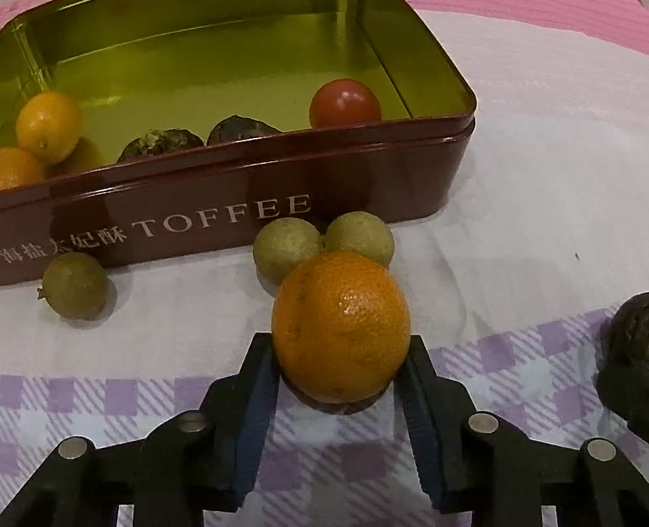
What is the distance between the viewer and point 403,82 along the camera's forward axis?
7.33 inches

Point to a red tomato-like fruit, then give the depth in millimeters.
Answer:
(345,103), 151 millimeters

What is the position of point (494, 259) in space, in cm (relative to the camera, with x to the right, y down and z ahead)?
(6.6, -0.1, 15.0)

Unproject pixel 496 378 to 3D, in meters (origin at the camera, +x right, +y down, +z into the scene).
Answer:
(0.058, 0.040, 0.126)

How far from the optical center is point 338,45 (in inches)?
8.70

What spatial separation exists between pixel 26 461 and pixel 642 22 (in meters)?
0.640

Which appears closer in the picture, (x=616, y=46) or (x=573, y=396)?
(x=573, y=396)

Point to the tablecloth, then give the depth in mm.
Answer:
(564, 162), 180 mm

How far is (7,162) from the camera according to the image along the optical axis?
0.420 feet

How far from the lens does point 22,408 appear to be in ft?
0.366

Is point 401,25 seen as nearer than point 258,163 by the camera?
No

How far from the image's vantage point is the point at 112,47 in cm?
21.9

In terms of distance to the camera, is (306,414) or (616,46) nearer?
(306,414)

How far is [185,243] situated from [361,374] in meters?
0.078

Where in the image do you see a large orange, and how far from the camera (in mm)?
(340,327), 98 mm

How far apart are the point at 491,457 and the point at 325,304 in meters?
0.053

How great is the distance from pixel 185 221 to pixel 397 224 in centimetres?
7.9

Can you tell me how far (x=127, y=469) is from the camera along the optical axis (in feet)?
0.225

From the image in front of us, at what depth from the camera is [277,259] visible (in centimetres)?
12.6

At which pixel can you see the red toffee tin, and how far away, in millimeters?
[202, 208], 125 millimeters

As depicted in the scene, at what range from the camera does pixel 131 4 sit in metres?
0.198
